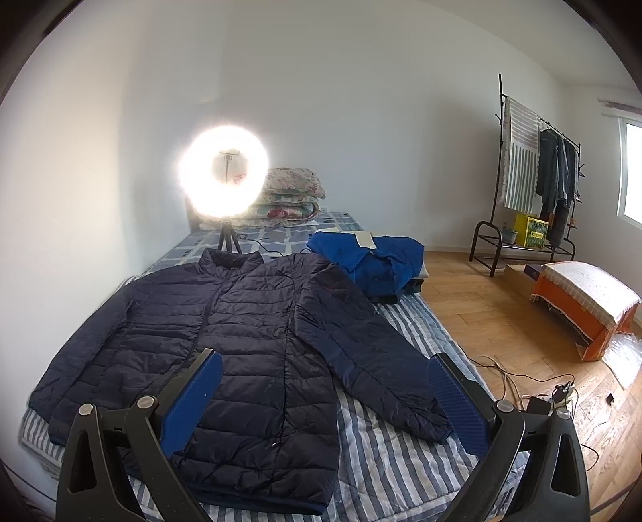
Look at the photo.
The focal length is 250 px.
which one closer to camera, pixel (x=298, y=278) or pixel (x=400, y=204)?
Pixel (x=298, y=278).

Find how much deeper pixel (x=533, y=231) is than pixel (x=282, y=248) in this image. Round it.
61 cm.

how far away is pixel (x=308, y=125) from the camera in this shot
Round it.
152 cm.

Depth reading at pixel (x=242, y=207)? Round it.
80 cm.

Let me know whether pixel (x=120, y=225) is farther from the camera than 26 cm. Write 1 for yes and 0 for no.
1

